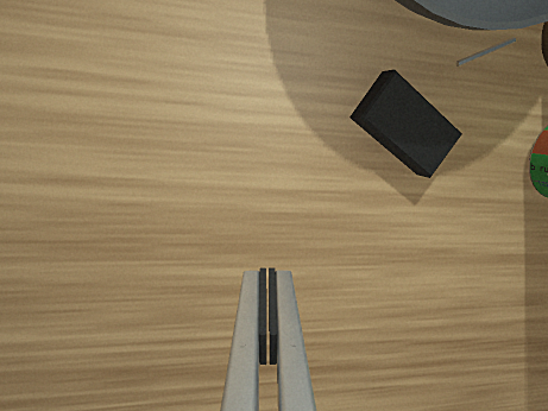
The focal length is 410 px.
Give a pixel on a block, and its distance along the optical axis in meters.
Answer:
[405,124], 0.216 meters

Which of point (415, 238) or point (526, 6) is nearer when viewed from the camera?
point (526, 6)

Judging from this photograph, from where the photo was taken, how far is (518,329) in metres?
0.291

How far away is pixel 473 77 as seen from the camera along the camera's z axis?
0.779 feet

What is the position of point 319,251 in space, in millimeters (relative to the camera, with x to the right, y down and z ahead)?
(26, 26, 237)

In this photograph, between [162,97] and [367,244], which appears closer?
[162,97]

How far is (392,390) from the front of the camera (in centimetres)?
27.4

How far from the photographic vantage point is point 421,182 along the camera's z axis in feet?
0.800

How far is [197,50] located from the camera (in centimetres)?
19.6

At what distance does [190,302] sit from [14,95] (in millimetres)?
130

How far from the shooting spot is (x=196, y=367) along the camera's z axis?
0.233m

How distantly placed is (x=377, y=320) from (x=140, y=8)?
0.216 m

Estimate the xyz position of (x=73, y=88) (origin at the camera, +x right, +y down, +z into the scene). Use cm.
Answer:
(-9.1, -5.3, 18.6)

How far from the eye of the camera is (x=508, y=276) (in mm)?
277

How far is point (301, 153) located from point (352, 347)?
0.417ft

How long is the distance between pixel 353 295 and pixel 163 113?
15.1cm

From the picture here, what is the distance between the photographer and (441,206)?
25.1 centimetres
